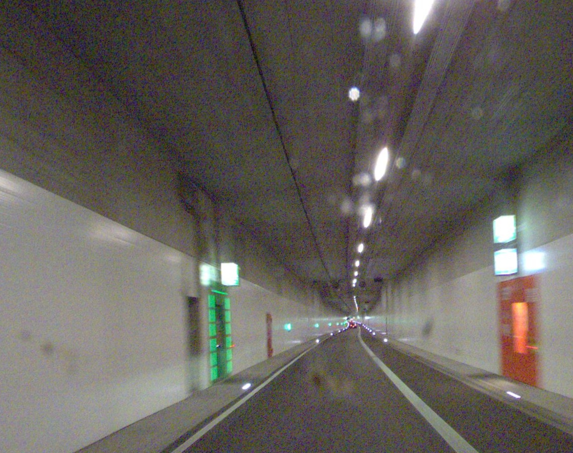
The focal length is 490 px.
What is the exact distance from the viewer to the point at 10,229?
5168 mm

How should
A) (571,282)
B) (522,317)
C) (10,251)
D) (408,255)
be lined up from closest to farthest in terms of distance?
(10,251) → (571,282) → (522,317) → (408,255)

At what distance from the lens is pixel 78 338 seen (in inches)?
241

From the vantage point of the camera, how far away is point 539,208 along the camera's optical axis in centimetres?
1004

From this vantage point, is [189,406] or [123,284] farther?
[189,406]

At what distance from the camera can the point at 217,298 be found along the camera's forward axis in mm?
13027

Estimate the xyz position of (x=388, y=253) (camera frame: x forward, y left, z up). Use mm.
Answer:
(24459, -5186, -1326)

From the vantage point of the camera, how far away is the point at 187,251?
10.8 meters

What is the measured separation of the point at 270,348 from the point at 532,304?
13.5m

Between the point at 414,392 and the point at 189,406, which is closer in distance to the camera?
the point at 189,406

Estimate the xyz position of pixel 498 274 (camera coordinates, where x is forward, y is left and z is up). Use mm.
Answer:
(11145, -5034, -1098)

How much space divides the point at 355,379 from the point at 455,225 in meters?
7.56

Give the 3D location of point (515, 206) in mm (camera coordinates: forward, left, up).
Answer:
(11528, -5505, 471)

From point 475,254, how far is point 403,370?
14.0ft

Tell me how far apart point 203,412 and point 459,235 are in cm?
1194

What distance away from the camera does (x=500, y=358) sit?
482 inches

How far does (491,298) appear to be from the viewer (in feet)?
43.0

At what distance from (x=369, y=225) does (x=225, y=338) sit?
7.06m

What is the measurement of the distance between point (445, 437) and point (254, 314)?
12785 mm

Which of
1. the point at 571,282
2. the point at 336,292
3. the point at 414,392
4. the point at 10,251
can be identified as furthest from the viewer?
the point at 336,292

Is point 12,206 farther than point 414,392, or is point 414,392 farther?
point 414,392

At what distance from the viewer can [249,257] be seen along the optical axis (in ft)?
59.5

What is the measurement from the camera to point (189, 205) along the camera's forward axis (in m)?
11.3
